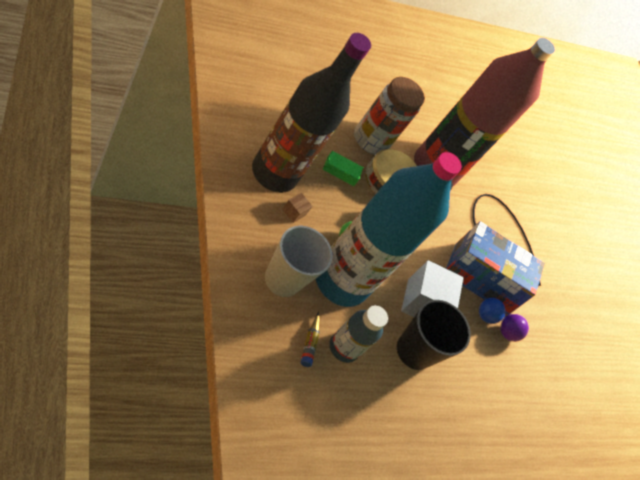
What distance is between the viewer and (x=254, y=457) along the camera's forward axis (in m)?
1.138

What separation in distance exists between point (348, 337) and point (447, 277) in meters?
0.203

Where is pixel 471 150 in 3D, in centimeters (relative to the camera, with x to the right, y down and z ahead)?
(23.6, -14.0, 141.6)

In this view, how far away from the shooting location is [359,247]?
3.940 feet

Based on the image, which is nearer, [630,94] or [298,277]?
[298,277]

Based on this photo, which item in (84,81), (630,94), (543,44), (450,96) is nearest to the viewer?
(84,81)

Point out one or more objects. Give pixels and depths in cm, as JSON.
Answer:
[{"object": "cube", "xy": [431, 287], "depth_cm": 131.0}]

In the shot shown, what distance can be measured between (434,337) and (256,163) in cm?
36.6

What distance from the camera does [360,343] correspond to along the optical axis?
1.210 m

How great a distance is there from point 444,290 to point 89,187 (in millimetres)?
586

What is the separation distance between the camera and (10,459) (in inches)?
45.62

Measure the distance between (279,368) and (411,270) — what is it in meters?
0.290

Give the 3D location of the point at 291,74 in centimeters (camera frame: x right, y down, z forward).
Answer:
(-4.7, -27.2, 149.3)

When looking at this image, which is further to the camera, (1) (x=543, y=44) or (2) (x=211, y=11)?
(2) (x=211, y=11)

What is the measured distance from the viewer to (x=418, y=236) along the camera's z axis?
3.762ft

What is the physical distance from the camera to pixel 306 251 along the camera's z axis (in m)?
1.267

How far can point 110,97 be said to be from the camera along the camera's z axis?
2.306 meters

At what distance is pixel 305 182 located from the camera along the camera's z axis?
1.392 m
